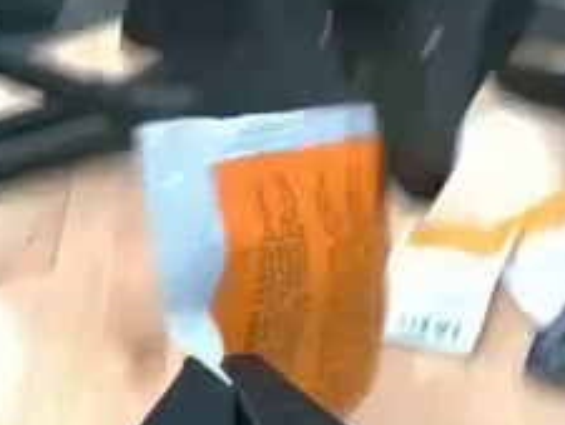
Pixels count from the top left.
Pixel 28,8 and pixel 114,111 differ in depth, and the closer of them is pixel 28,8.
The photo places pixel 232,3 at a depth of eighteen centimetres.
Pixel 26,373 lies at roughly fifty-one centimetres from the camera.
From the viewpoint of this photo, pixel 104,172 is sixty-three centimetres away.
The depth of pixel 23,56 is fifty-nine centimetres.
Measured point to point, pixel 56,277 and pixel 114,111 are fourteen centimetres apart.
